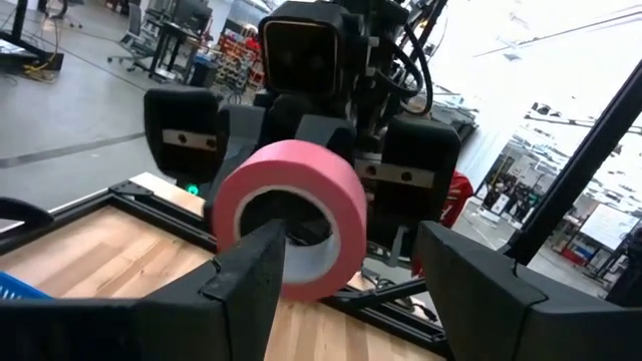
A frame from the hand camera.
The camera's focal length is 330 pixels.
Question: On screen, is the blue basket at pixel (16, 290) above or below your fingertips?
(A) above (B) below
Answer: B

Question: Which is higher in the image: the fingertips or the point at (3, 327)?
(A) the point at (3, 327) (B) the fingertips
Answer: B

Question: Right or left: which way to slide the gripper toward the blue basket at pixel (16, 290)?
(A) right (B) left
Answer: B

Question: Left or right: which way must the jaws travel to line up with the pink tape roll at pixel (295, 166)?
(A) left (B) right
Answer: A

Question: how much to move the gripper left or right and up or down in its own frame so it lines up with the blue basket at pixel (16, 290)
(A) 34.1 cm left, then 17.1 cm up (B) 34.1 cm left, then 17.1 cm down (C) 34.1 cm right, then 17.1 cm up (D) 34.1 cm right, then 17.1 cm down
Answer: B

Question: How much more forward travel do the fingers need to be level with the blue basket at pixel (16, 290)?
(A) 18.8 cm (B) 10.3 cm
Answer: A

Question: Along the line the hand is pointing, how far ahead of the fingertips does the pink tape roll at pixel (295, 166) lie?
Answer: 1.6 cm

